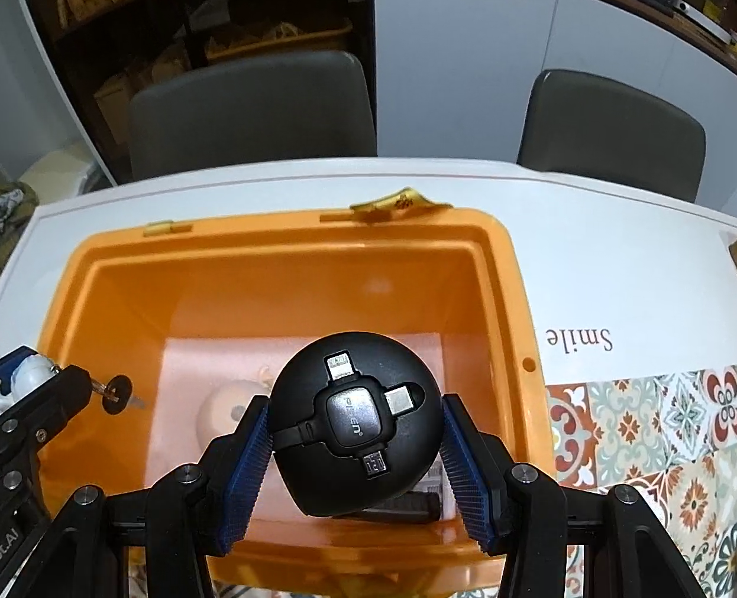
Which has the larger depth value, the point at column 373, row 527 or the point at column 242, row 124?
The point at column 242, row 124
From where this photo was taken, how far away is the point at column 346, row 142?
~19 inches
How far does the point at column 473, row 22 lie from the point of view of this shot?
~23 inches
what is distance between the point at column 242, row 124 and the point at column 373, row 527
~20 inches
Is it the point at column 273, row 109 or the point at column 485, row 228 that's closer to the camera?
The point at column 485, row 228
Depth of the point at column 461, row 200 from the viewer?
~16 inches
Report the point-to-point distance between the point at column 485, row 228 and the point at column 461, row 200.
~9 inches
